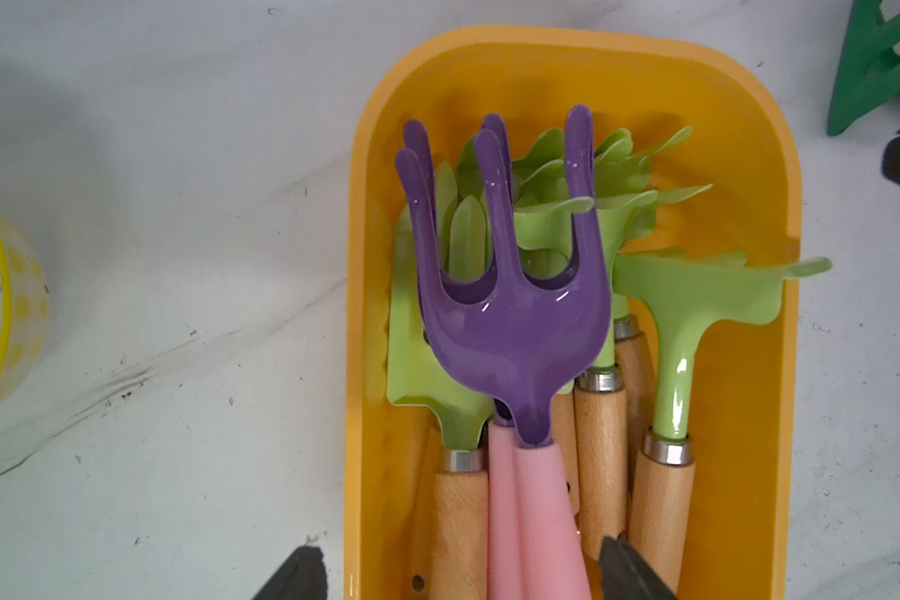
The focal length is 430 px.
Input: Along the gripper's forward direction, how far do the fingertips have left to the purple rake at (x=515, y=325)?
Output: 6.5cm
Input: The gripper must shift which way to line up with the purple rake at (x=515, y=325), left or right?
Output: Right
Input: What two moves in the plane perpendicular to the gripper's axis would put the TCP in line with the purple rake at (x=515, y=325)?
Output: Right 2.2cm; up 2.1cm
